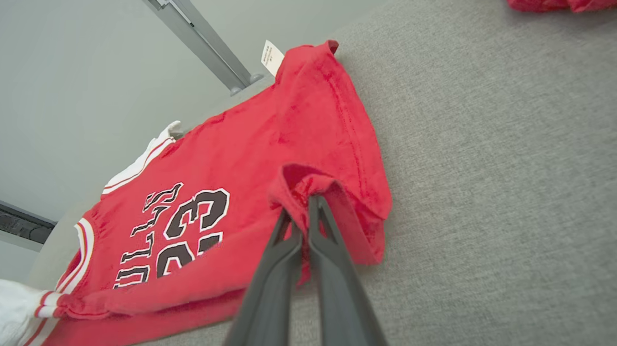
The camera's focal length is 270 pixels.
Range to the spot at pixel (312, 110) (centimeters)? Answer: 22 cm
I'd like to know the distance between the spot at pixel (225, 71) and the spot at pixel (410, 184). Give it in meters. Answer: 0.64 m
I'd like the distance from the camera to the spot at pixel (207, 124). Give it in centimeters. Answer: 34 cm
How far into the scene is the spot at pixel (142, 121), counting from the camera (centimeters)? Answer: 76 cm
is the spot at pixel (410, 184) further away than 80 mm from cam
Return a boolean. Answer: true
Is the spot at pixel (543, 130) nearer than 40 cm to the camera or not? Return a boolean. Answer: true
